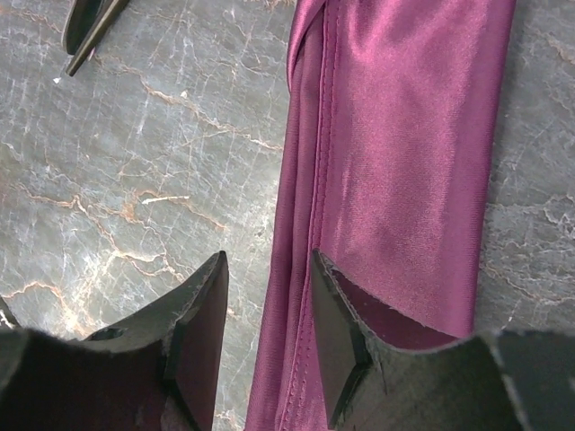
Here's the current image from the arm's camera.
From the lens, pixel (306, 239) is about 18cm away.
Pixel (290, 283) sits 19cm from the camera.
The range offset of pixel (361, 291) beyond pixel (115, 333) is 3cm.
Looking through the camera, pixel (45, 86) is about 25cm away.
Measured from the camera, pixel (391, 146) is 17cm away.
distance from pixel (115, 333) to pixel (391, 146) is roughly 13cm
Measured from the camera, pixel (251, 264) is 20cm away.
